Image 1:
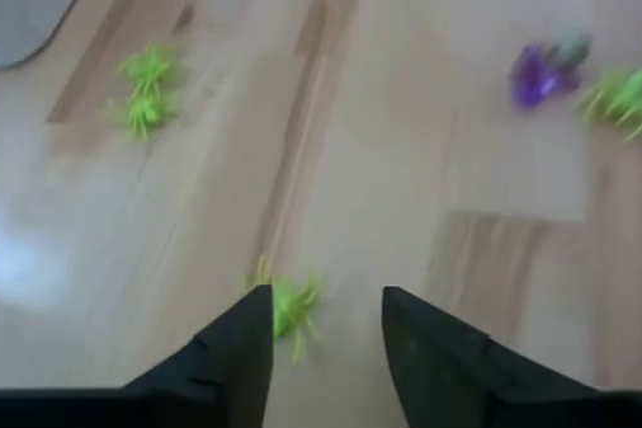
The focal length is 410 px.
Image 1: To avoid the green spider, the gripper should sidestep left.
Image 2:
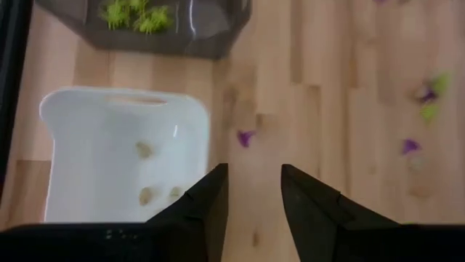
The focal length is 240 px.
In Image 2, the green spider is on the left.
